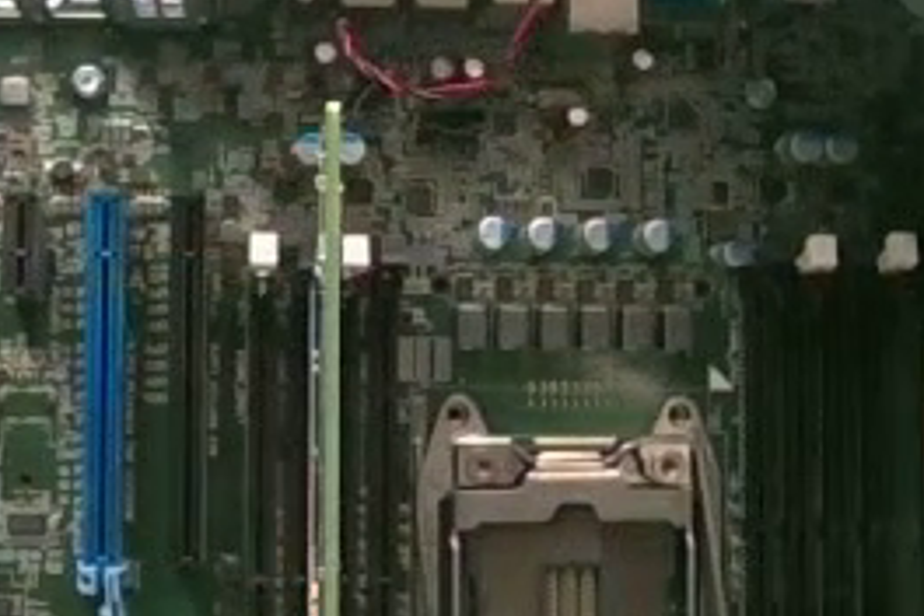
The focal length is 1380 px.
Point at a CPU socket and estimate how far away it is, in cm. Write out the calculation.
Location: (568, 554)
Edge pixels: (418, 603), (726, 603)
Apparent size = 726 − 418 = 308 px
Actual size ≈ 7.7 cm
Distance from the camera = focal length × actual size / apparent size = 1380 × 7.7 / 308 = 34.5 cm
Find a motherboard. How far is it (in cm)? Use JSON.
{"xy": [267, 414], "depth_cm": 34.1}
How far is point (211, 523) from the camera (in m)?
0.342
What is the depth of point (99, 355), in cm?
33.4
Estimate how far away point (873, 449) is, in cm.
34.7
